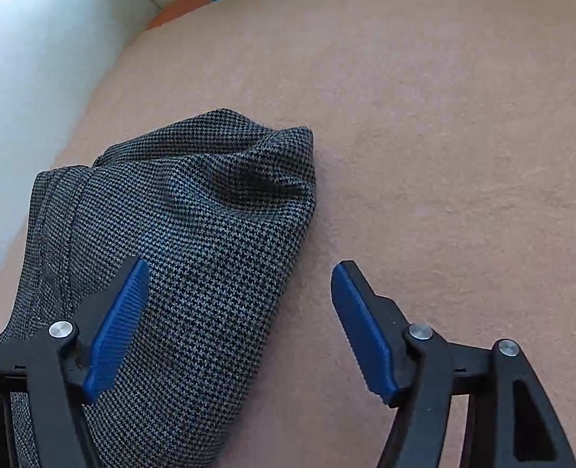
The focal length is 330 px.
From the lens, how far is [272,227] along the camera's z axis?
14.5 centimetres

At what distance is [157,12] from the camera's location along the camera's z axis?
1.521 feet

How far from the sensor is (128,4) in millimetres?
416

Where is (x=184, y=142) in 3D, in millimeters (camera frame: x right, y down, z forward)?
(-64, -56, 192)

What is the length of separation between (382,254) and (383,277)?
11mm

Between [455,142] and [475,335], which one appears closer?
[475,335]

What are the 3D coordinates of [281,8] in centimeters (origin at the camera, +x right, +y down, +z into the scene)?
(0.0, -21.4, 26.7)

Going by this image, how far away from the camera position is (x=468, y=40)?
0.535 feet

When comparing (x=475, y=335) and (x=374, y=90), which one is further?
(x=374, y=90)

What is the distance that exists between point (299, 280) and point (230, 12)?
316 mm

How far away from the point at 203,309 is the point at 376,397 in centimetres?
8.2

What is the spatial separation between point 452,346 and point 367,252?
0.247ft

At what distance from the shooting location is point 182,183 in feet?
0.52

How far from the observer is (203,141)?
0.19 metres

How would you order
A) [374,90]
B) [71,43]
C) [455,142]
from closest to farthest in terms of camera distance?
[455,142], [374,90], [71,43]

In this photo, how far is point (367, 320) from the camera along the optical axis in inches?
3.48

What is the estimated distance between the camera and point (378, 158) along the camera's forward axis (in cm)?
16.6

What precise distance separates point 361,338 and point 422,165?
0.325ft

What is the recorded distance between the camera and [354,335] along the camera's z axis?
0.10 m

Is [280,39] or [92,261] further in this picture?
[280,39]

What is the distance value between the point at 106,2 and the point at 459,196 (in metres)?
0.57

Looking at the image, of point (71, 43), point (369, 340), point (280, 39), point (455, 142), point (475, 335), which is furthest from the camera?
point (71, 43)

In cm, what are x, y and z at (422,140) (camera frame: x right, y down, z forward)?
(7.1, -4.5, 15.8)
